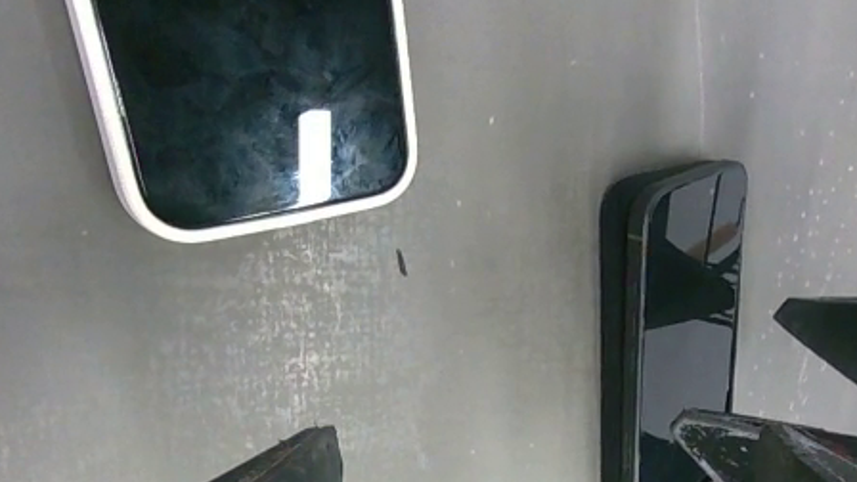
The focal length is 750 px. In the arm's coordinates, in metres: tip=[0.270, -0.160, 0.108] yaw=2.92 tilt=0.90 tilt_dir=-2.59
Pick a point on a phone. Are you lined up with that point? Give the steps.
Phone: pixel (238, 23)
Where the gripper would land if lowered straight down: (329, 347)
Error right in the image ≈ -0.022 m
Error up in the image ≈ 0.084 m
Image right, in the arm's axes = (cos(yaw), sin(yaw)) = (cos(2.92), sin(2.92)) = (-0.976, 0.220)
Image up, in the arm's axes = (-sin(yaw), cos(yaw)) = (-0.220, -0.976)
Move = error right × image right + error up × image up = -0.022 × (-0.976, 0.220) + 0.084 × (-0.220, -0.976) = (0.003, -0.087) m
Target = tip + move = (0.270, -0.160) + (0.003, -0.087) = (0.273, -0.247) m
Distance to move = √(0.003² + (-0.087)²) = 0.087 m
Lined up (within 0.02 m)? 0.087 ≥ 0.02, so no
